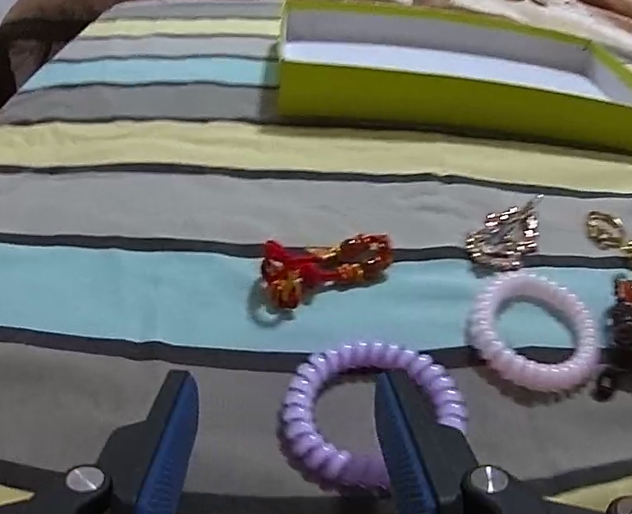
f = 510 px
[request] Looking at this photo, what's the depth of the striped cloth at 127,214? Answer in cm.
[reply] The depth is 20 cm.
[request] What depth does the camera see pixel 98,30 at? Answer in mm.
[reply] Roughly 388 mm.
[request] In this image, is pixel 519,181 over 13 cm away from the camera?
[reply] yes
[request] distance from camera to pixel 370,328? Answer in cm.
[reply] That's 17 cm.
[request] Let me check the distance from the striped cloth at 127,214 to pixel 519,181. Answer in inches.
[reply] Close to 8 in.
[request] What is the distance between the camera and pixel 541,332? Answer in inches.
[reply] Roughly 7 in from the viewpoint.
